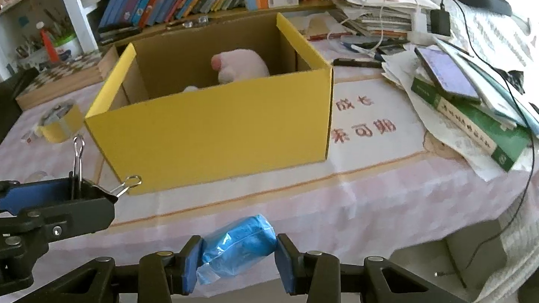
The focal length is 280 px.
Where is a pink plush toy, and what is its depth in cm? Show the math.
Pixel: (241, 65)
Endpoints: (213, 70), (263, 60)
Apparent size = √((263 - 213)² + (70 - 60)²) = 51 px
Real size ≈ 7.1 cm
Distance from the camera = focal length · real size / apparent size = 280 · 7.1 / 51 = 39.0 cm
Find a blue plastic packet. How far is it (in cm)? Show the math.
Pixel: (239, 248)
Endpoints: (220, 228), (243, 270)
Apparent size = √((243 - 220)² + (270 - 228)²) = 48 px
Real size ≈ 2.4 cm
Distance from the camera = focal length · real size / apparent size = 280 · 2.4 / 48 = 14.0 cm
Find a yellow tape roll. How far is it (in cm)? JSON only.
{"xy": [59, 125], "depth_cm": 41.1}
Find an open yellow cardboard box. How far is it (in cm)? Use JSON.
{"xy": [217, 132], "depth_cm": 26.5}
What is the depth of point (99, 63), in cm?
56.1
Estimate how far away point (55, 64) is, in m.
0.65
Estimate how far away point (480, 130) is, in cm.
27.8
